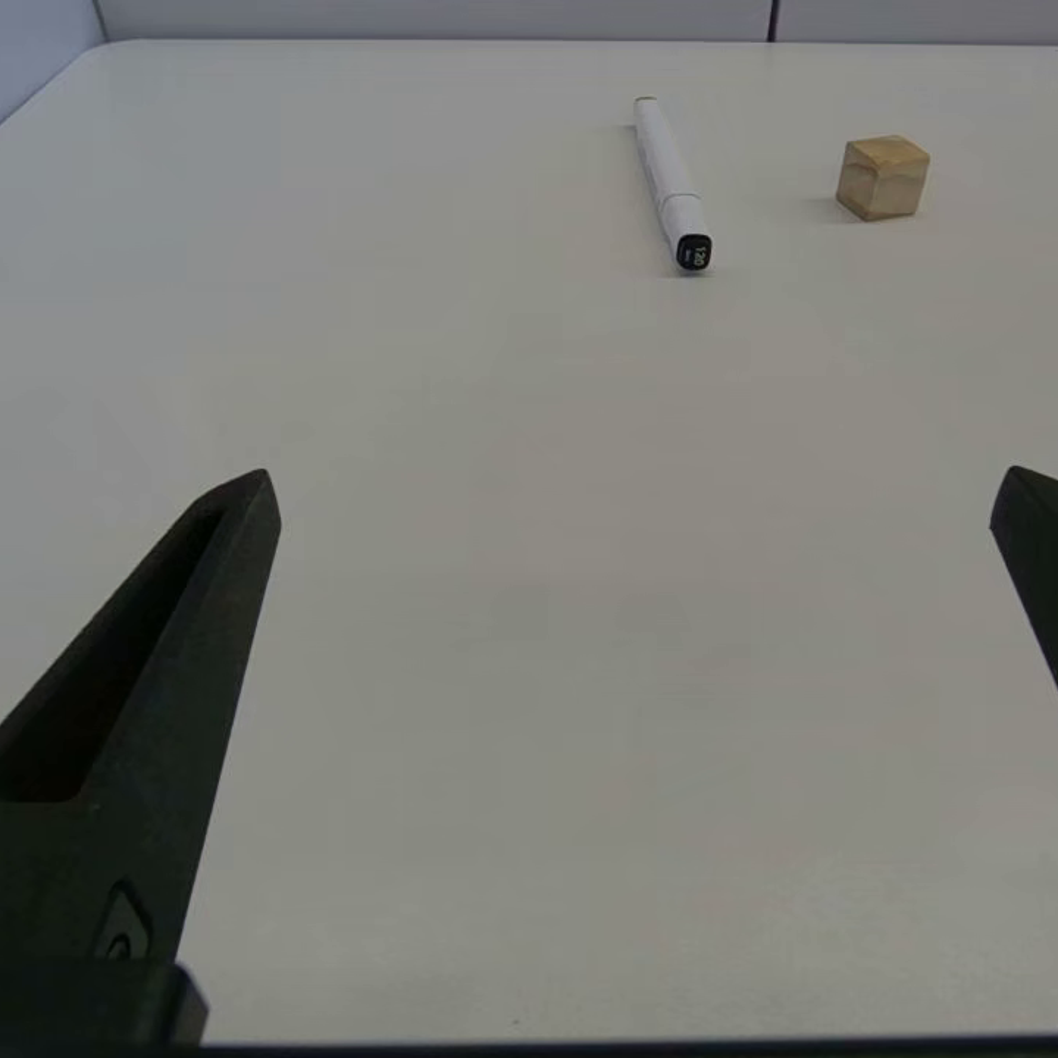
Prompt: Along the viewing direction, how far away is the cube at (886,163)?
Response: 38.0 cm

Prompt: Set the gripper width for the cube at (886,163): how wide is it?
Response: 3.4 cm

Prompt: Find the distance between the marker at (676,200) and the camera.
Response: 37.3 cm

